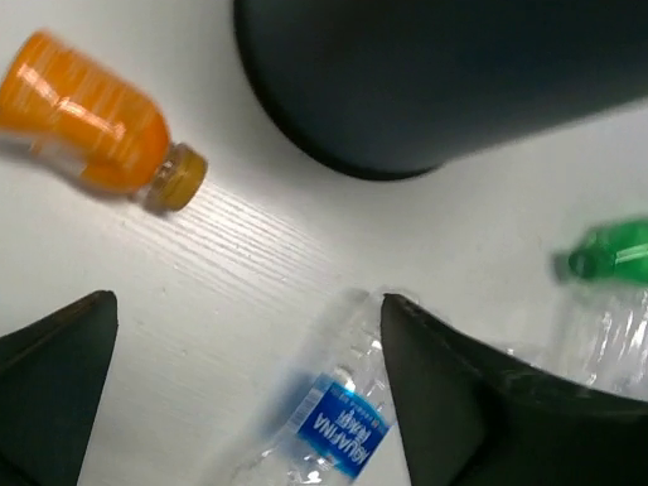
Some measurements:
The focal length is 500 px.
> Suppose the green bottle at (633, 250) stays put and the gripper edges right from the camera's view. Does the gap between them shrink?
yes
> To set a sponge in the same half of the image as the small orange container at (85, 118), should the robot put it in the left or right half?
left
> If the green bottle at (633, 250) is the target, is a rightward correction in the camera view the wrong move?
no
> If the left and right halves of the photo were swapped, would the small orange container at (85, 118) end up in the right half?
yes
